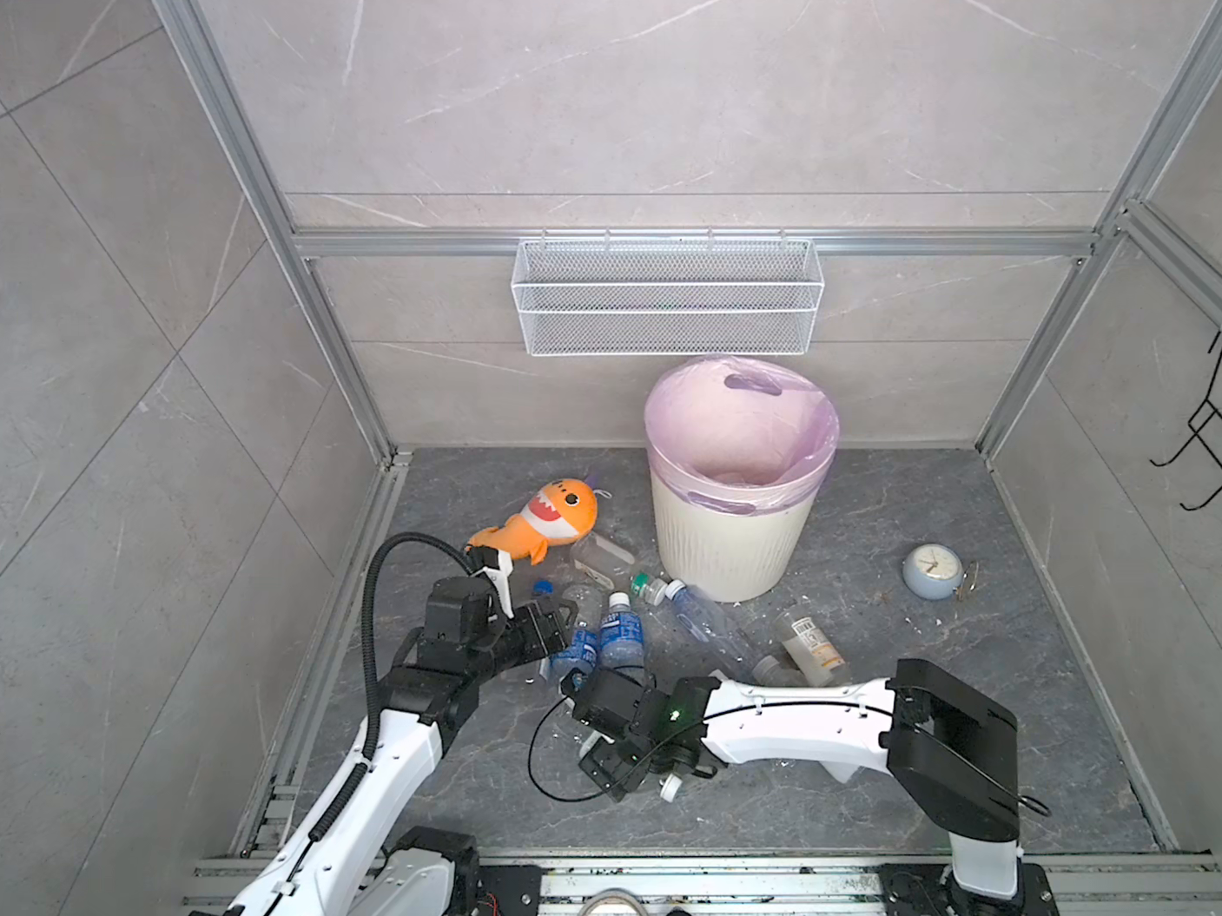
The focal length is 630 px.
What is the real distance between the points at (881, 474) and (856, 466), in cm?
4.6
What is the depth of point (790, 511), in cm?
83.1
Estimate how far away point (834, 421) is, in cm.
85.3
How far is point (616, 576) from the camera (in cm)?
99.2
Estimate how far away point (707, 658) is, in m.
0.952
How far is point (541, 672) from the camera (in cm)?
87.9
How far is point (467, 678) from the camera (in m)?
0.622
